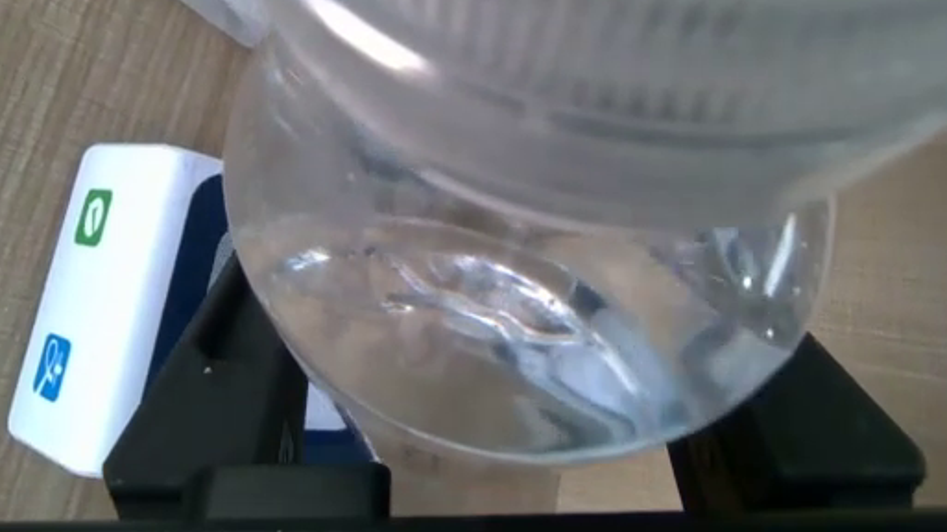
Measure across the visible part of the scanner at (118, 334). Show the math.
True size ≈ 9.4 cm
Edge pixels: (79, 475), (172, 146)
Size in pixels = sqrt((172 - 79)^2 + (475 - 146)^2) = 342 px
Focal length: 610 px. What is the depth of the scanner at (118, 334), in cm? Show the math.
Depth = focal length * true size / size in pixels = 610 * 9.4 / 342 = 16.8 cm
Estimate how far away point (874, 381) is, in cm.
33.1
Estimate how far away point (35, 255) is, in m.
0.199
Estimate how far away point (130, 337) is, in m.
0.171
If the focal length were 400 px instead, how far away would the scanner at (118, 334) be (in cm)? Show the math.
Depth = focal length * true size / size in pixels = 400 * 9.4 / 342 = 11.0 cm
